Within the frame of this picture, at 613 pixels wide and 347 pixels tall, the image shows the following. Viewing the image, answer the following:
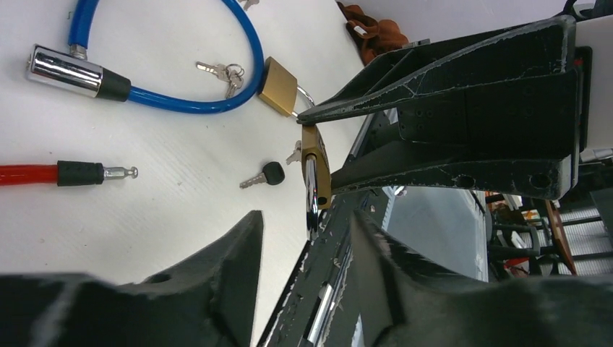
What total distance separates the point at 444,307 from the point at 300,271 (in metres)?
0.318

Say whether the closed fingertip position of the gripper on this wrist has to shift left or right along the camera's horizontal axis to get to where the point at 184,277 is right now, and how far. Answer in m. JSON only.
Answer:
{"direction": "left", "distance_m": 0.027}

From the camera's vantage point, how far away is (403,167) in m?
0.169

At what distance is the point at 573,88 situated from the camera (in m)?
0.133

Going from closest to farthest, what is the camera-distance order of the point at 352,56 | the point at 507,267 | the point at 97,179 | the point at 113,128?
the point at 97,179
the point at 113,128
the point at 352,56
the point at 507,267

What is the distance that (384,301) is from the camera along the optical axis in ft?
0.239

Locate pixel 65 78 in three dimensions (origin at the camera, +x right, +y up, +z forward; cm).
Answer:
(-17.3, 6.8, 21.7)

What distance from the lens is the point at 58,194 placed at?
0.209 metres

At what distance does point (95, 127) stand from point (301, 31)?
363mm

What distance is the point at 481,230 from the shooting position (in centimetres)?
93.3

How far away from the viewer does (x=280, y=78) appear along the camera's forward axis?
0.402 metres

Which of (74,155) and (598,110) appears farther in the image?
(74,155)

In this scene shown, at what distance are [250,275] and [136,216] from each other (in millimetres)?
181

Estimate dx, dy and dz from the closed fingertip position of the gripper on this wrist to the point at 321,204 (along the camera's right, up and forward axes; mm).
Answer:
(7, 3, 11)

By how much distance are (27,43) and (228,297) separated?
0.265m

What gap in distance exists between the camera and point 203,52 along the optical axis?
341 mm

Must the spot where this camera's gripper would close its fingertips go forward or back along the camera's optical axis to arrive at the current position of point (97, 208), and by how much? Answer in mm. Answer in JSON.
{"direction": "forward", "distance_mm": 75}

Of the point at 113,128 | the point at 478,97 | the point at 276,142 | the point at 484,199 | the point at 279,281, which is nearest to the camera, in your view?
the point at 478,97

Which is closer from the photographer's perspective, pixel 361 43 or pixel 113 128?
pixel 113 128

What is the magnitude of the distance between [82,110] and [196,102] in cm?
9.3

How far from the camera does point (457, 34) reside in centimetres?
68.5

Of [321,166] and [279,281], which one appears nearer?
[321,166]

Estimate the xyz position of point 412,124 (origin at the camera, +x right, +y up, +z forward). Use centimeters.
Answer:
(6.7, 3.3, 20.7)

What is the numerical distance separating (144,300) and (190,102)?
281 millimetres

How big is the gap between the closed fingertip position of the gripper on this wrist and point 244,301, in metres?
0.061

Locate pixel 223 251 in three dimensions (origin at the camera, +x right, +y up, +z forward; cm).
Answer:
(-2.6, -2.3, 9.2)

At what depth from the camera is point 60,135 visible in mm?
220
